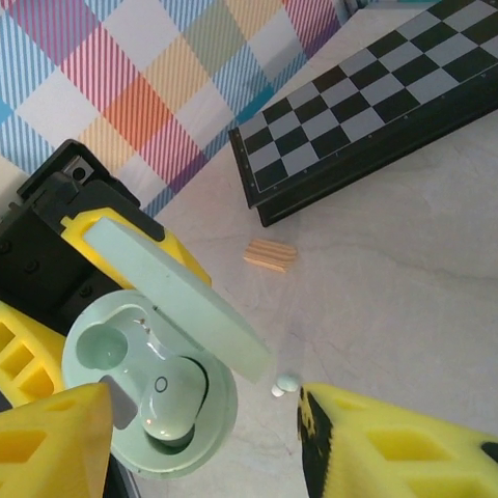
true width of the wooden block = 3.2 cm.
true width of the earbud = 1.5 cm.
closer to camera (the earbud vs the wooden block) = The earbud.
